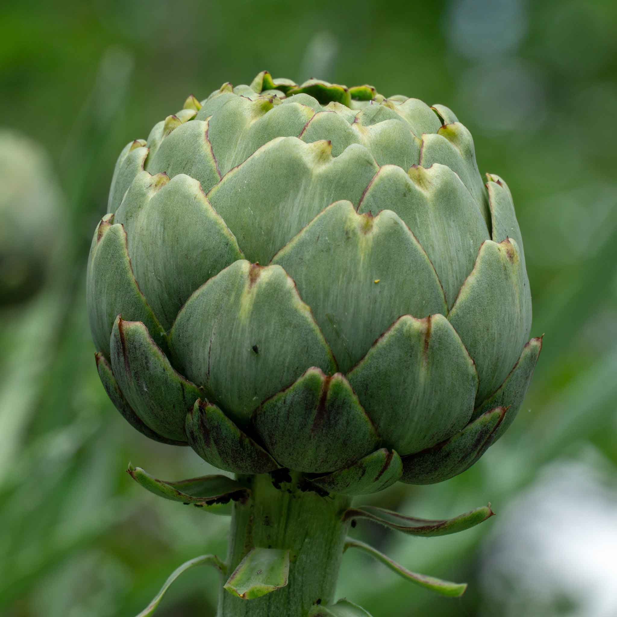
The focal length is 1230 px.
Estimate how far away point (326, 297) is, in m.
0.260
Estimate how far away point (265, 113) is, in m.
0.281
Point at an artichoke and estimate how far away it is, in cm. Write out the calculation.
Location: (312, 287)
Opposite edges: (108, 213), (531, 368)
Apparent size = sqrt((531 - 108)**2 + (368 - 213)**2) = 451 px
True size ~ 9.8 cm
Distance from the camera = focal length * true size / apparent size = 1230 * 9.8 / 451 = 26.7 cm
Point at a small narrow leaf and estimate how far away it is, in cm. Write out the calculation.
Location: (421, 523)
Opposite edges: (343, 517), (492, 516)
Apparent size = sqrt((492 - 343)**2 + (517 - 516)**2) = 149 px
True size ~ 3.4 cm
Distance from the camera = focal length * true size / apparent size = 1230 * 3.4 / 149 = 28.1 cm
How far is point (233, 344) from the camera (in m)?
0.261
